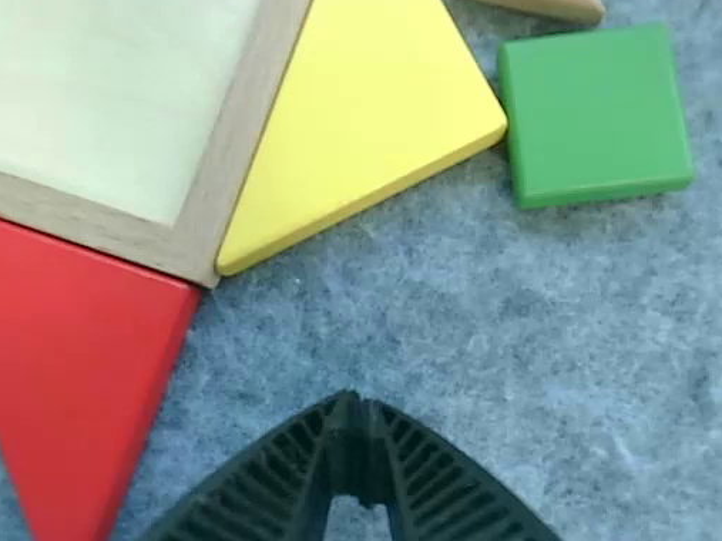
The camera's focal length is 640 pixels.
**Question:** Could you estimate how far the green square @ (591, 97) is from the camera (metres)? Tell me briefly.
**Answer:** The z-distance from the camera to the green square @ (591, 97) is 0.131 m.

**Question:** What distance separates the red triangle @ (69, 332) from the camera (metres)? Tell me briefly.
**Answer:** In this image, the depth of the red triangle @ (69, 332) is roughly 0.130 m.

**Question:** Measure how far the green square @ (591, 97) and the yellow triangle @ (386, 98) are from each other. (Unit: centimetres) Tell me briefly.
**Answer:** The green square @ (591, 97) and the yellow triangle @ (386, 98) are 4.2 cm apart.

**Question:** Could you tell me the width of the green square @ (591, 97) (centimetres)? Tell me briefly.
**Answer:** To grasp the green square @ (591, 97), the gripper must open about 3.4 cm.

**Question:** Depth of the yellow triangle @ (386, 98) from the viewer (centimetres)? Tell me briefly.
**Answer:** The yellow triangle @ (386, 98) sits 13.4 cm from the camera.

